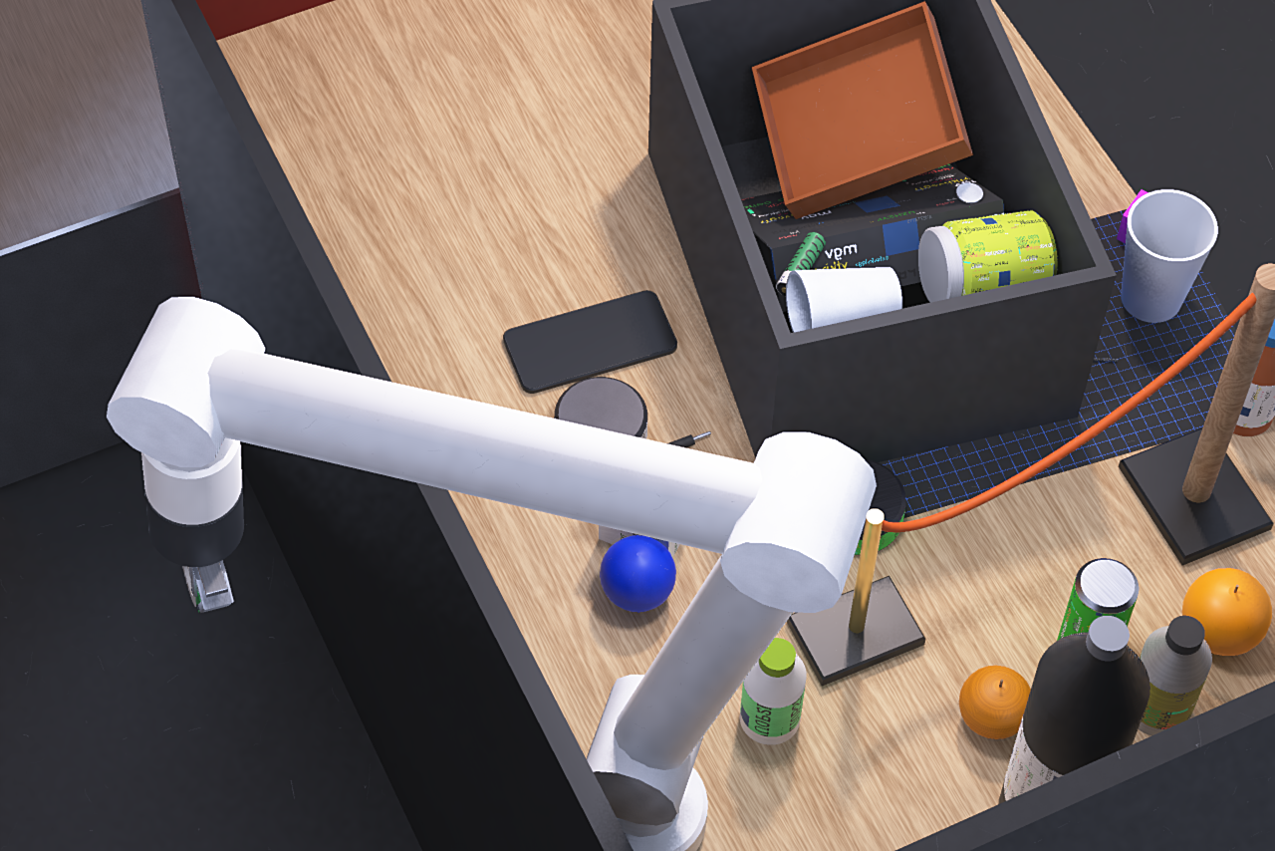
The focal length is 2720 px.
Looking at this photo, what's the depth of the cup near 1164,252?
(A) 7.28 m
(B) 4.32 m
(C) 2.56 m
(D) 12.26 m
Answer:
C
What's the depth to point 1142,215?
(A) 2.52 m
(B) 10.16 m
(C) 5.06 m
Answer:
A
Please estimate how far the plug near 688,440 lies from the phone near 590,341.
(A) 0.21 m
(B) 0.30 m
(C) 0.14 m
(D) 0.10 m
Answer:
C
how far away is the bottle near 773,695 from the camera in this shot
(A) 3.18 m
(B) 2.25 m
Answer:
B
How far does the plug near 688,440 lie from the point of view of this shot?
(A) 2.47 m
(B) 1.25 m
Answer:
A
